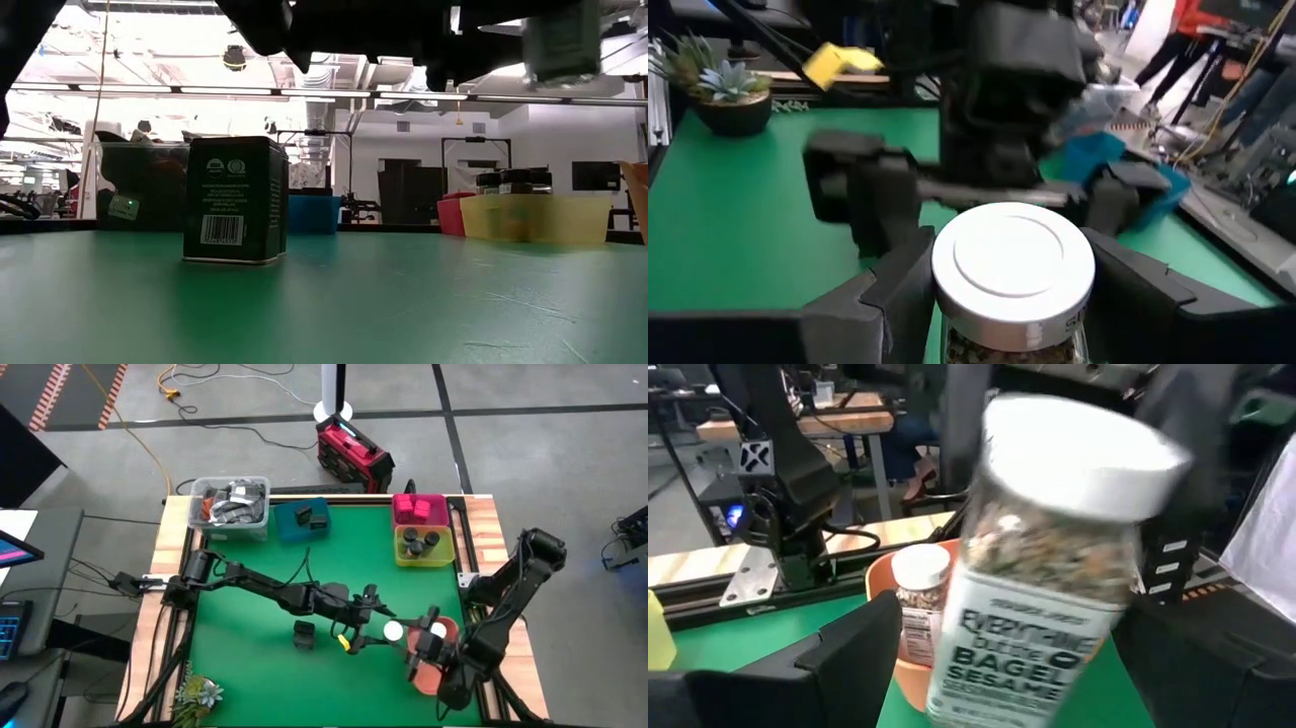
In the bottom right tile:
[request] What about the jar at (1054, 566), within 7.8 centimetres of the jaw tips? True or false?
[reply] true
